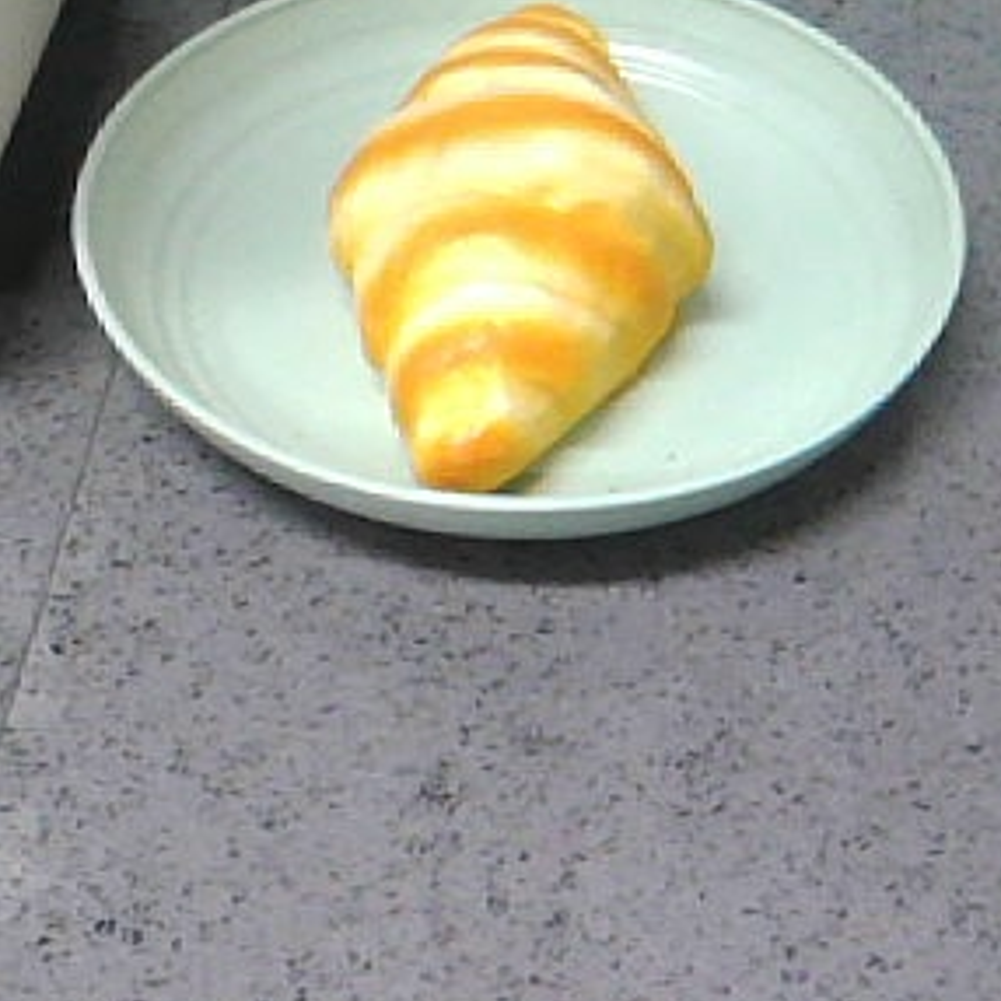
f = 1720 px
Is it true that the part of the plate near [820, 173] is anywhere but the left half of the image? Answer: yes
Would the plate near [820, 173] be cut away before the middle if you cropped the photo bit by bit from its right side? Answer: yes
